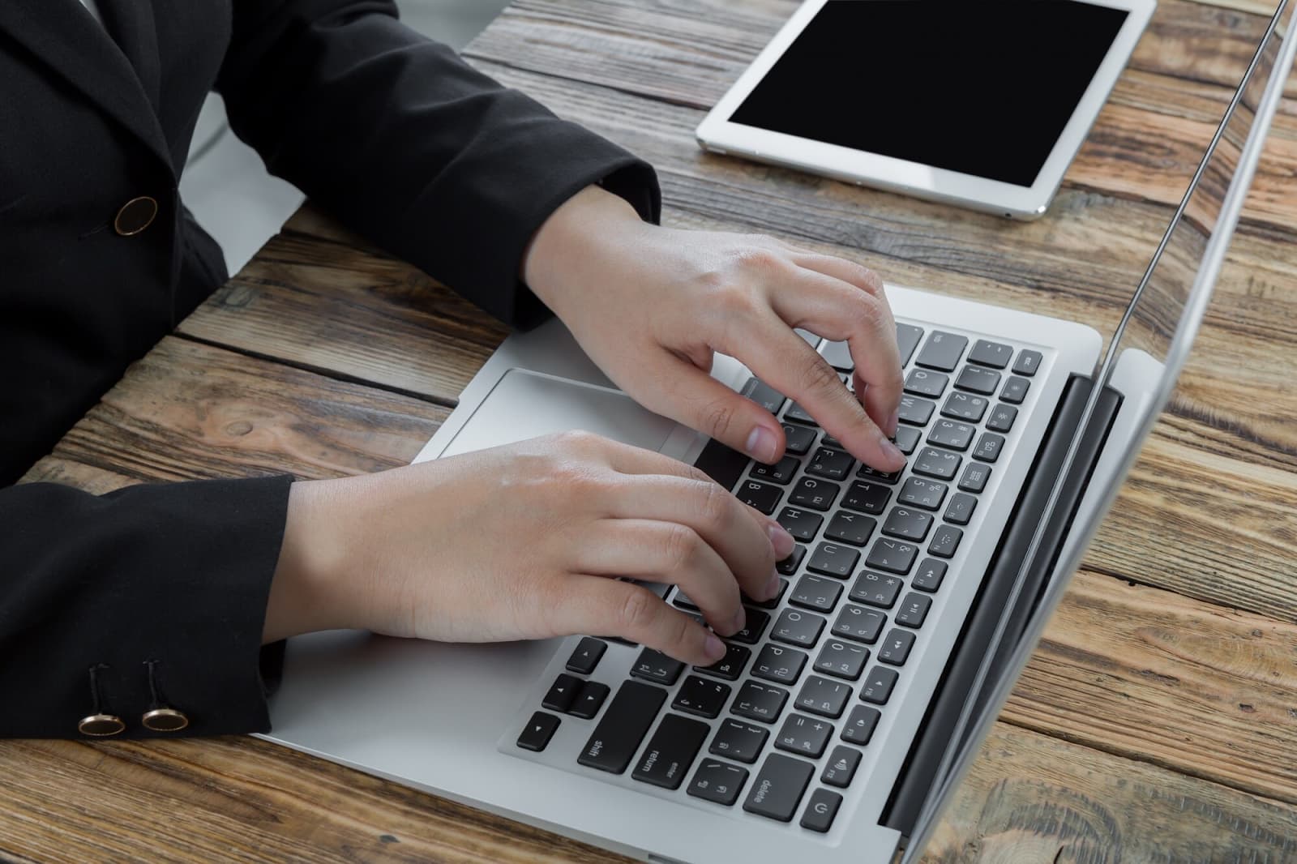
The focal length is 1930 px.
Which one is more distant from the lens: the trackpad located at (558, 412) or the black key located at (622, 727)?
Answer:
trackpad
Give me the range from the camera to the laptop keyboard located at (823, 600). In inches, please. Round it. Leave out the unit.
Answer:
27
